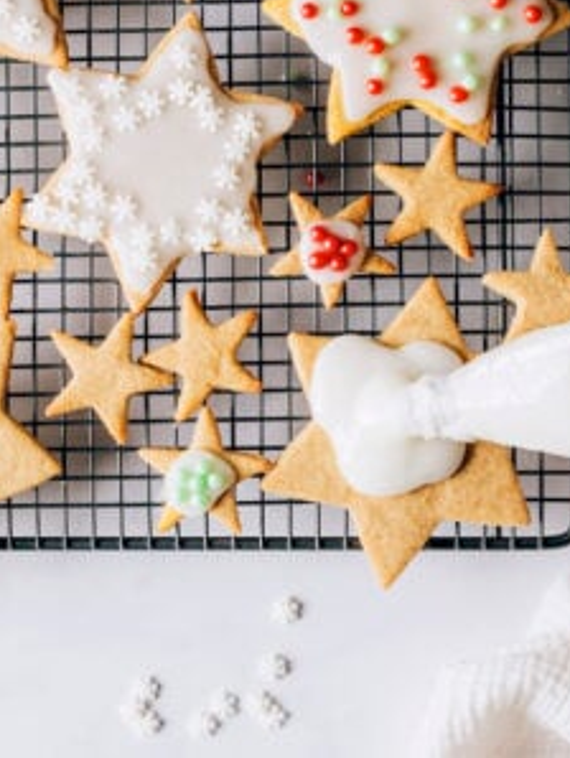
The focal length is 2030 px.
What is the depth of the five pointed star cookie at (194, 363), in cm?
69.6
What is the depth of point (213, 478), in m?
0.697
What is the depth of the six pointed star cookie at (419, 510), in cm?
69.2
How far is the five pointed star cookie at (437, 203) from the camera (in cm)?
69.1
